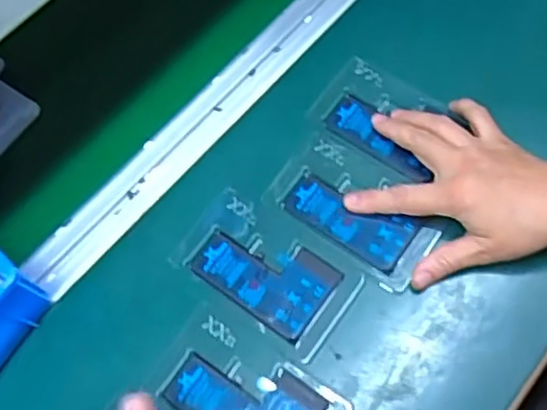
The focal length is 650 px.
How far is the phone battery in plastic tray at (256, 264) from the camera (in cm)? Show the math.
Endpoints: (199, 217), (340, 318)
Real size ≈ 12.6 cm
Size in the image = √((340 − 199)² + (318 − 217)²) = 173 px
Depth = focal length × real size ÷ size in the image = 650 × 12.6 ÷ 173 = 47.3 cm
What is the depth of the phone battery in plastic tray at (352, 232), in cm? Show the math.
Endpoints: (283, 168), (419, 261)
Real size ≈ 12.3 cm
Size in the image = √((419 − 283)² + (261 − 168)²) = 165 px
Depth = focal length × real size ÷ size in the image = 650 × 12.3 ÷ 165 = 48.5 cm
